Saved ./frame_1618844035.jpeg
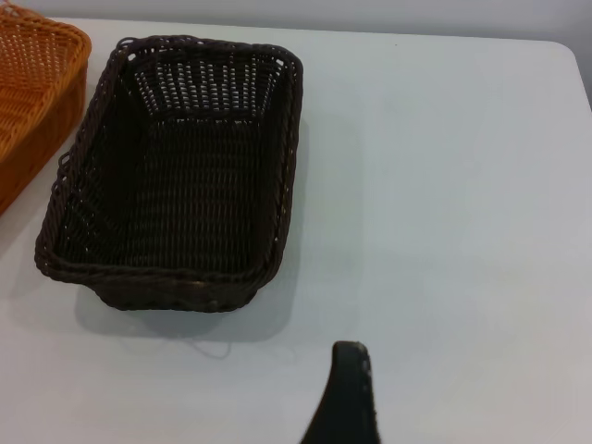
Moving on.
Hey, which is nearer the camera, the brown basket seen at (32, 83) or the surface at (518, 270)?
The surface at (518, 270).

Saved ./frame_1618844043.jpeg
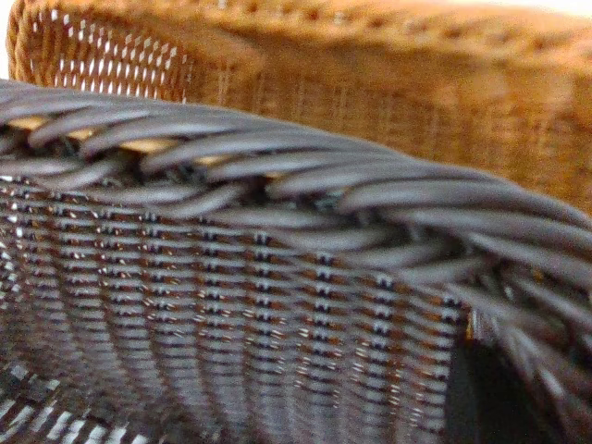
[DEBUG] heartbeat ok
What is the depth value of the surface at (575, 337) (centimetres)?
10.7cm.

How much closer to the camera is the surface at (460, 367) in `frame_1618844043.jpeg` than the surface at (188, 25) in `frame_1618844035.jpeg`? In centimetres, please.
61.0cm.

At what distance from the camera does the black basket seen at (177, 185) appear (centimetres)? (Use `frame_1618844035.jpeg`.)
57.1cm.

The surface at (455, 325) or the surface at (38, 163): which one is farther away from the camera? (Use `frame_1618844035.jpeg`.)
The surface at (38, 163).

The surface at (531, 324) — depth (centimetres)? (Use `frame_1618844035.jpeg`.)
49.4cm.

